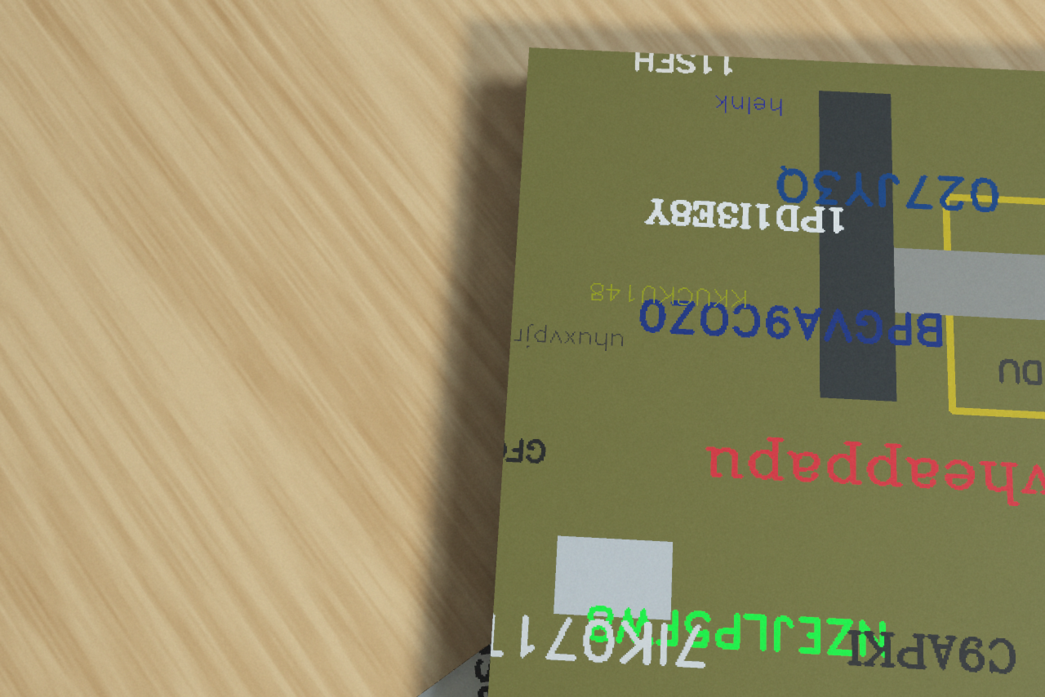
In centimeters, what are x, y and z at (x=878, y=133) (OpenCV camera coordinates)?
(7.5, -4.5, 36.5)

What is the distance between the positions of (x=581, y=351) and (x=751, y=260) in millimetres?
40

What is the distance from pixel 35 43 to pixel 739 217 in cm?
16.1

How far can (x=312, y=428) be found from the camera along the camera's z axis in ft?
1.167

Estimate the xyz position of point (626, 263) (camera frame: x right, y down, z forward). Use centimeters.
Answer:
(2.1, -1.7, 35.5)

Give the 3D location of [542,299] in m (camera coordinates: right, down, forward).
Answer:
(0.004, -0.010, 0.352)

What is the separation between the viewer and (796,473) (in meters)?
0.339

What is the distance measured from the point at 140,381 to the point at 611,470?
10.0 centimetres

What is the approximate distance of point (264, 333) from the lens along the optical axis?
363 millimetres

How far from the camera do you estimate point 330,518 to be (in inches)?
13.73

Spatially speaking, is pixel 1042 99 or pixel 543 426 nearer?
pixel 543 426

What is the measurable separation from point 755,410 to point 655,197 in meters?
0.050

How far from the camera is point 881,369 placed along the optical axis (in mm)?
346

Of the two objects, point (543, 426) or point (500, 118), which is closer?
point (543, 426)

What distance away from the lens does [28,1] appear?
0.391 meters

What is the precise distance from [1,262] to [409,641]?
0.120m

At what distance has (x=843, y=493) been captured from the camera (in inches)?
13.29

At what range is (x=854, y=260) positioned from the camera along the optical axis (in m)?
0.355

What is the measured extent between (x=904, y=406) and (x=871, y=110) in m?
0.066

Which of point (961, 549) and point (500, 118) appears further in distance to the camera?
point (500, 118)

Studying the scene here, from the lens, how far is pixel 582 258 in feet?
1.166
